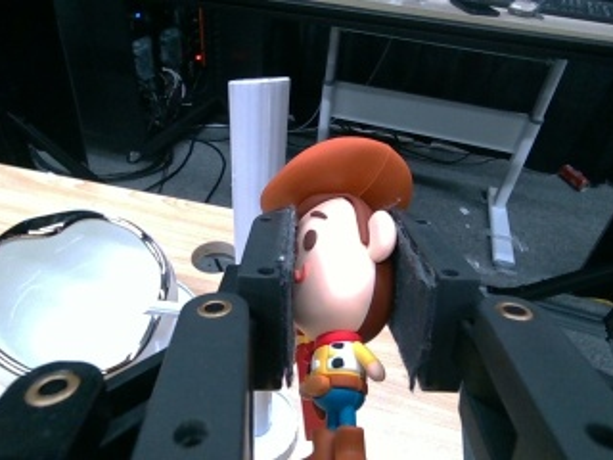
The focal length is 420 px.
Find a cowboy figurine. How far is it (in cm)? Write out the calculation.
Pixel: (343, 181)
Endpoints: (306, 397), (344, 137)
Apparent size = √((344 - 306)² + (397 - 137)²) = 263 px
Actual size ≈ 5.8 cm
Depth = focal length · actual size / apparent size = 420 · 5.8 / 263 = 9.3 cm
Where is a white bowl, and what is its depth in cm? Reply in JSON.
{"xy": [68, 278], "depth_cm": 33.3}
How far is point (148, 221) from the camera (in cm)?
48.2
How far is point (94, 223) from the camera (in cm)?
29.8
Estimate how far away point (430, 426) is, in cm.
31.5
